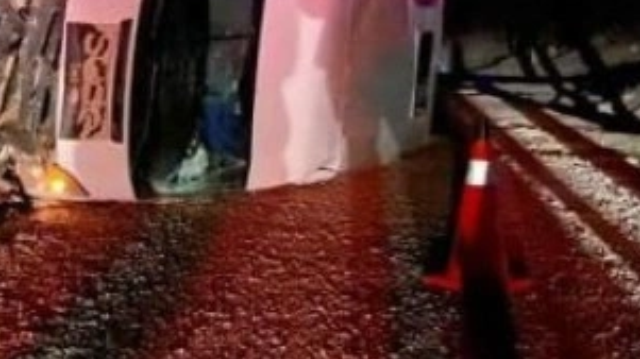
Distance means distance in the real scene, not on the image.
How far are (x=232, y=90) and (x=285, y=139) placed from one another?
118 centimetres

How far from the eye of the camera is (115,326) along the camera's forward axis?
18.2 feet

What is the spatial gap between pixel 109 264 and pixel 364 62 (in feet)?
13.0

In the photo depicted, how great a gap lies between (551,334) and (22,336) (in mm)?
2667

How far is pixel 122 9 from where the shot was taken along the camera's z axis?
289 inches

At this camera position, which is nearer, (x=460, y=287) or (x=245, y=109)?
(x=460, y=287)

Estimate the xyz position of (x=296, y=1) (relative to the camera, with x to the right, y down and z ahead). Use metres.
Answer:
(-0.19, -1.39, 8.51)

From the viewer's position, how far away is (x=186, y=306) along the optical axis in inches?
232

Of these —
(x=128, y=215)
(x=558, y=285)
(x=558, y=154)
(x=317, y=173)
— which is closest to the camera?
(x=558, y=285)

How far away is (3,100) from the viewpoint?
812 centimetres

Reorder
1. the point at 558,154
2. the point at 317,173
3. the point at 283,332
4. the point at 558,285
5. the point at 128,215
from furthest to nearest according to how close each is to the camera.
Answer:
the point at 558,154
the point at 317,173
the point at 128,215
the point at 558,285
the point at 283,332

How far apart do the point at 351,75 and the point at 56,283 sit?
162 inches

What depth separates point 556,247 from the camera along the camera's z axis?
7.42 m

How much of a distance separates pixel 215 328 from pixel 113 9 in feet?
9.18

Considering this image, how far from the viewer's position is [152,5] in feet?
24.0

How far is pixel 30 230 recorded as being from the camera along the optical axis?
24.1ft

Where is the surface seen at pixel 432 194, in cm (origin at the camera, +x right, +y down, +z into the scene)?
(94, 13, 935)

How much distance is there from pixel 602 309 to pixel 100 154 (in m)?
3.57

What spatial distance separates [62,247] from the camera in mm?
6931

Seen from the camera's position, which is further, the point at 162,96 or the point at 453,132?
the point at 453,132

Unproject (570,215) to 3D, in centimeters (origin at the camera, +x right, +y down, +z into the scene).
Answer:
(185, 27, 841)

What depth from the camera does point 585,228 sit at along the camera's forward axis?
7986 millimetres

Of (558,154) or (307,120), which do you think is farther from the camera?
(558,154)
